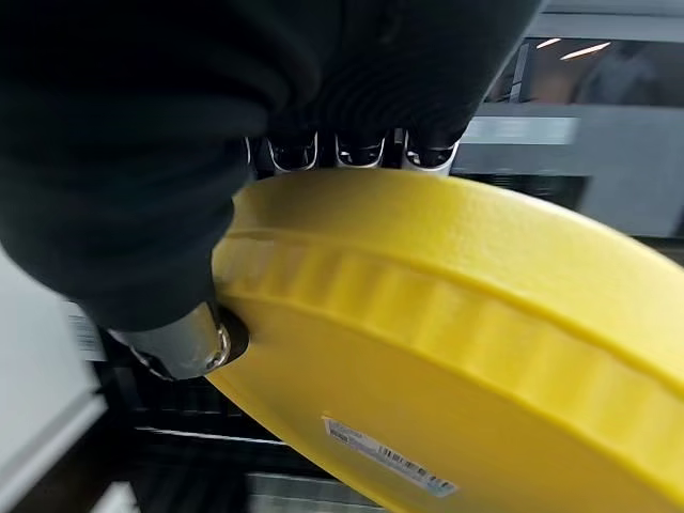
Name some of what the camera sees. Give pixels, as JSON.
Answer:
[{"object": "yellow plate", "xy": [459, 343]}]

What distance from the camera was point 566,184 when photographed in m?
0.218

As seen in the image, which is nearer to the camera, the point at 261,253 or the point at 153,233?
the point at 153,233

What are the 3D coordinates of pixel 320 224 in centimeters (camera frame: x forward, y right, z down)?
(8.3, -0.1, -1.2)

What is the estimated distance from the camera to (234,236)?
95mm

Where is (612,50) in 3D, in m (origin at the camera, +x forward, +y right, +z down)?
(0.186, 0.163, -0.126)

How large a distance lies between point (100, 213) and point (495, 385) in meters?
0.081

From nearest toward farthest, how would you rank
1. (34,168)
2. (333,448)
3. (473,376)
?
(34,168) → (473,376) → (333,448)

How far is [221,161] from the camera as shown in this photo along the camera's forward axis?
63 mm

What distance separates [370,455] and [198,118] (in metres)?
0.159

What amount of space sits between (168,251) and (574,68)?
0.243m

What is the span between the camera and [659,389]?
0.202 feet

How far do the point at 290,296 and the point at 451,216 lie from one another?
42 millimetres

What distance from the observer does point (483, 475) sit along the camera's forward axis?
11.1cm

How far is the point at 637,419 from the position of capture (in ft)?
0.207

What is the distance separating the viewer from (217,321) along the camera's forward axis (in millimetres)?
94

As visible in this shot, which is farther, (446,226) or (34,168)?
(446,226)

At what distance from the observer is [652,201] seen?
0.219 meters
